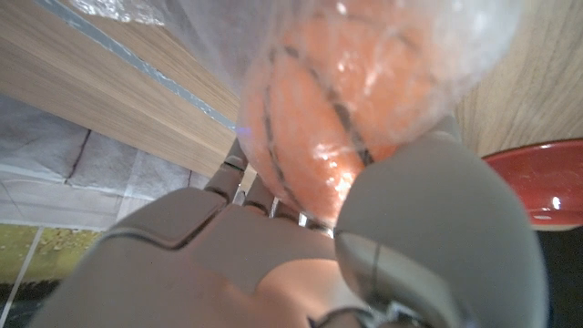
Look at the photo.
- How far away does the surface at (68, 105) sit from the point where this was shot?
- 275 mm
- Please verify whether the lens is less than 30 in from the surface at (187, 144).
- yes
